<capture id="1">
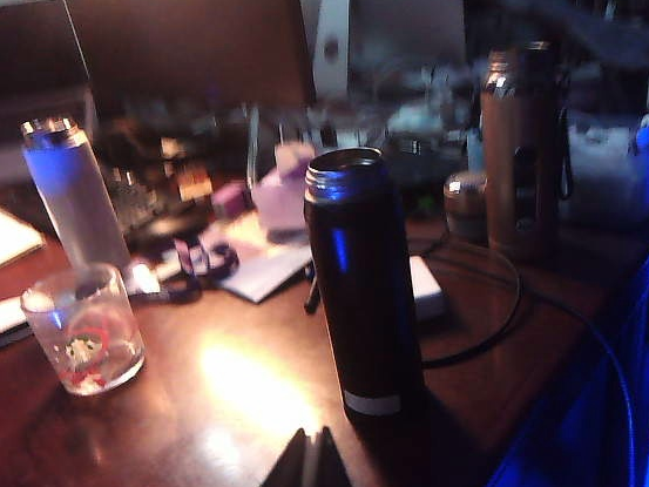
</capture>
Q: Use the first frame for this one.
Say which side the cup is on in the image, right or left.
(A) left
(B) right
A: A
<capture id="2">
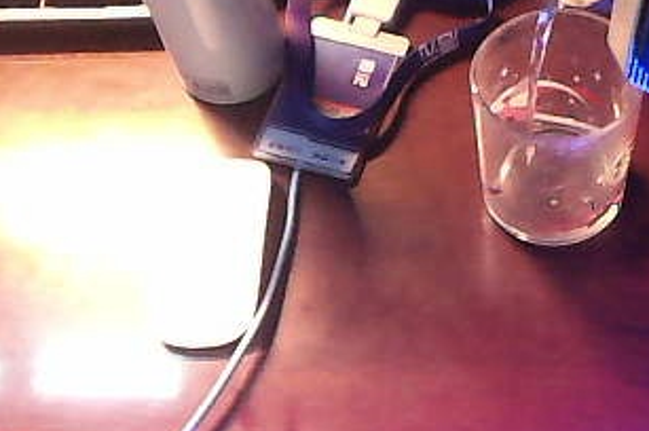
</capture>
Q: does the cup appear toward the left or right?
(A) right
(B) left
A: A
